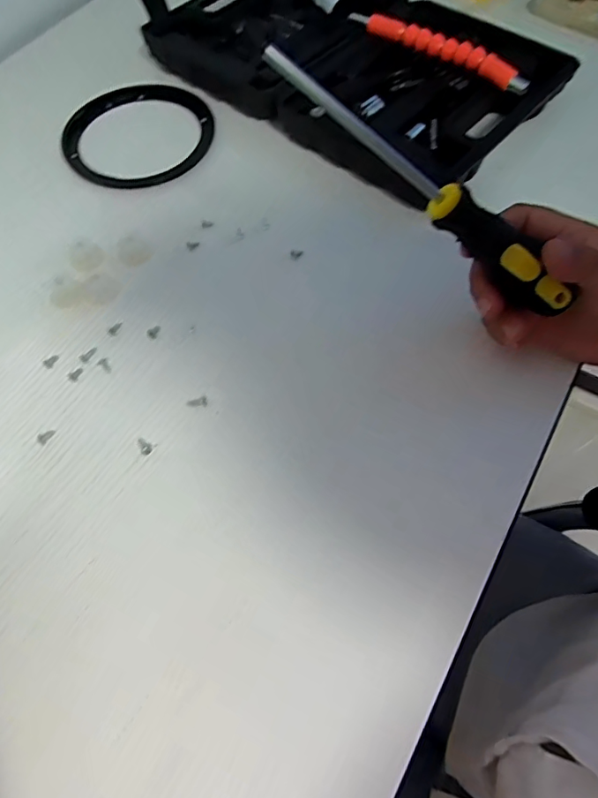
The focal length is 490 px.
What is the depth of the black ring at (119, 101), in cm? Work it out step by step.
Opposite edges: (61, 152), (214, 119)
Physical size parallel to the image plane: about 13.7 cm
Size in pixels = sqrt((214 - 61)^2 + (152 - 119)^2) = 157 px
Depth = focal length * physical size / size in pixels = 490 * 13.7 / 157 = 42.8 cm
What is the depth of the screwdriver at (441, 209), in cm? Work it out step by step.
Opposite edges: (271, 45), (546, 316)
Physical size parallel to the image plane: about 18.9 cm
Size in pixels = sqrt((546 - 271)^2 + (316 - 45)^2) = 386 px
Depth = focal length * physical size / size in pixels = 490 * 18.9 / 386 = 24.0 cm
